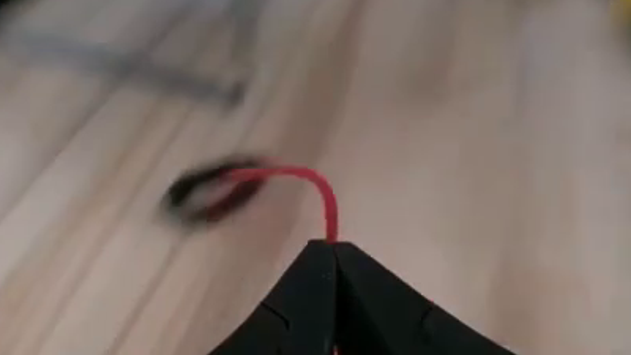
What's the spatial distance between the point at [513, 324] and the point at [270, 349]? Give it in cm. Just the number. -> 21.7
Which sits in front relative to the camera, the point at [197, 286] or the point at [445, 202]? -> point at [197, 286]
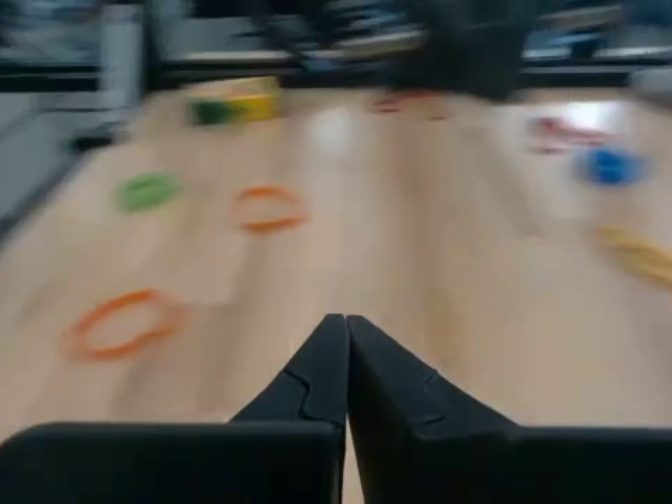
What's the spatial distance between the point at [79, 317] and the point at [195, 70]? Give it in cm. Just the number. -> 46.7
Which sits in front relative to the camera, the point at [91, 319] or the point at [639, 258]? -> point at [91, 319]
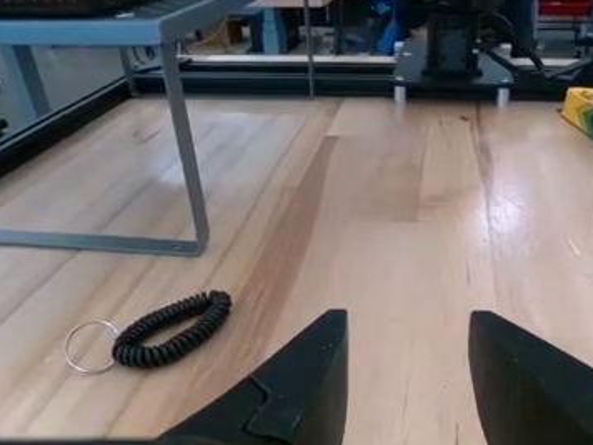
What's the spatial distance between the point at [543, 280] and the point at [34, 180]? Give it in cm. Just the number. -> 39.5
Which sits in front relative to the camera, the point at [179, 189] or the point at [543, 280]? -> point at [543, 280]
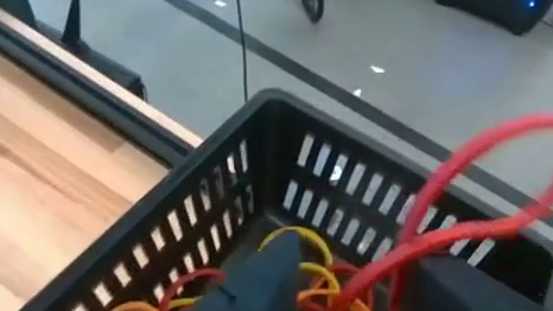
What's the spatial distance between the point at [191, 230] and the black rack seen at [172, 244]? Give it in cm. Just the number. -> 0.8
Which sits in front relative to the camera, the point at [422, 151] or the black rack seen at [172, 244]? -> black rack seen at [172, 244]
